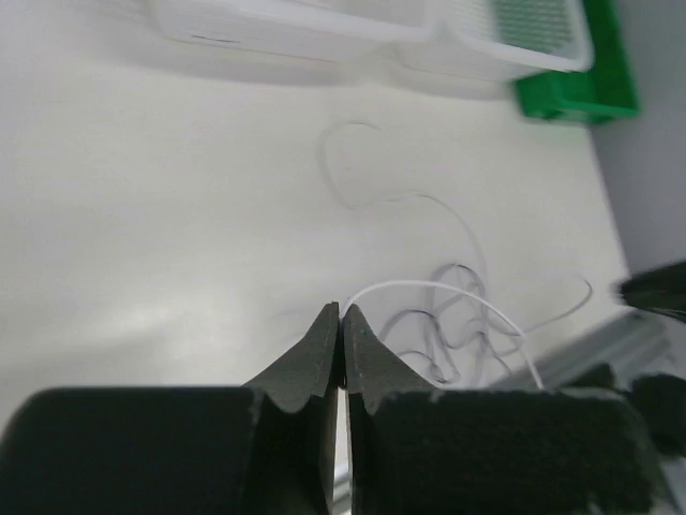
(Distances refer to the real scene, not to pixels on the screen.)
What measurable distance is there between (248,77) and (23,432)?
40.0 cm

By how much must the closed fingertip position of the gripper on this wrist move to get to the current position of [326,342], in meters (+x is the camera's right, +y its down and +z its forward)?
(-0.003, 0.002, -0.045)

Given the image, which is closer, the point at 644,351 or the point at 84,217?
the point at 84,217

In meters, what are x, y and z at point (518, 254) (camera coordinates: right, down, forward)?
(0.225, -0.012, 0.546)

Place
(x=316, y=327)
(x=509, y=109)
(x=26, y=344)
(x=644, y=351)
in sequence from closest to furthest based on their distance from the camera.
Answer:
(x=316, y=327) < (x=26, y=344) < (x=509, y=109) < (x=644, y=351)

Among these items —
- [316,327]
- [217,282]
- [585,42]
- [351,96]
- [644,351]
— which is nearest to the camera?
[316,327]

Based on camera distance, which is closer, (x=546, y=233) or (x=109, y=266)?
(x=109, y=266)

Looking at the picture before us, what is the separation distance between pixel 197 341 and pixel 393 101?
332 millimetres

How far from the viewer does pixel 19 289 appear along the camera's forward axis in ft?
0.889

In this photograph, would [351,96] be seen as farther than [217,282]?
Yes

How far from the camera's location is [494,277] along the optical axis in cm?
51.5

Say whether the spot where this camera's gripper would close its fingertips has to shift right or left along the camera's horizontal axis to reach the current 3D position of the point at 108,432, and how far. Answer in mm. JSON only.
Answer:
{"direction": "left", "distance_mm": 16}

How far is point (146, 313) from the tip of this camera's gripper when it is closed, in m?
0.215

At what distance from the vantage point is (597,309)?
2.051 ft

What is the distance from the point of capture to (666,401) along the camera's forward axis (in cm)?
44.4

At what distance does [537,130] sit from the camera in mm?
618

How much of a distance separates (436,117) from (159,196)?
33.7cm

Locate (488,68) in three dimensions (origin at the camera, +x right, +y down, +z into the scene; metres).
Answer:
(0.173, -0.237, 0.505)

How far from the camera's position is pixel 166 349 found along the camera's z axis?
31.1 centimetres

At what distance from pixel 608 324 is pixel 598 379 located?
0.314 feet

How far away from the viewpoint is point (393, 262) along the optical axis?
17.16 inches

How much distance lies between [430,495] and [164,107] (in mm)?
373

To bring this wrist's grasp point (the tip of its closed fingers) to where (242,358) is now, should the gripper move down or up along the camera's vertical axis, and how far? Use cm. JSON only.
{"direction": "down", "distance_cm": 5.9}

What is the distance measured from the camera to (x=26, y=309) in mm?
271

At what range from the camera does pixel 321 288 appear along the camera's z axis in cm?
38.6

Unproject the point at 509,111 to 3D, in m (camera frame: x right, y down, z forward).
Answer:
(0.231, -0.216, 0.590)

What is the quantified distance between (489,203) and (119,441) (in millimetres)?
547
